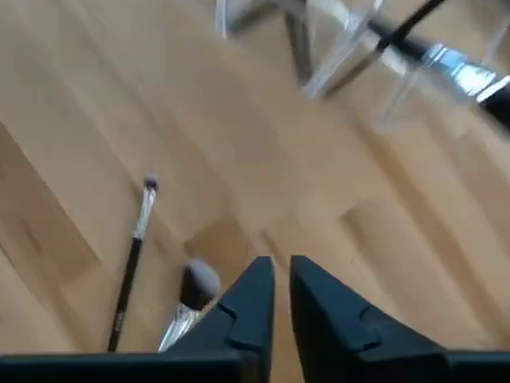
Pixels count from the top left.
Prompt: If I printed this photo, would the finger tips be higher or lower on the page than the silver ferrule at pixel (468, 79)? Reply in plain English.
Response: The finger tips are lower in the photo.

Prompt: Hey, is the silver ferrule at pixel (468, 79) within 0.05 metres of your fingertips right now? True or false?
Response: False

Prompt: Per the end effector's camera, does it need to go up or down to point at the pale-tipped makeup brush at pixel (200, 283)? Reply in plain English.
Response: As shown by the wrist cam, the gripper reaches the pale-tipped makeup brush at pixel (200, 283) in aim by moving down.

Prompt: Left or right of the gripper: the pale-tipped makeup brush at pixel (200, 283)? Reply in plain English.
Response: For alignment with the pale-tipped makeup brush at pixel (200, 283), the direction of travel is left.

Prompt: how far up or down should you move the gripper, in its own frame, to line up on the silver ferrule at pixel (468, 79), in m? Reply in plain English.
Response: The TCP, moving up or down in gripper coordinates to center on the silver ferrule at pixel (468, 79), needs to go 0.049 metres up.

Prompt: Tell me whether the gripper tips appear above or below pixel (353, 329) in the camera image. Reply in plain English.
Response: The gripper tips appear above pixel (353, 329) in the camera image.

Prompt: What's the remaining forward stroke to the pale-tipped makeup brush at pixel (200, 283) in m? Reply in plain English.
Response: Projected onto the approach axis, the distance from the fingertips to the pale-tipped makeup brush at pixel (200, 283) comes to 0.102 metres.

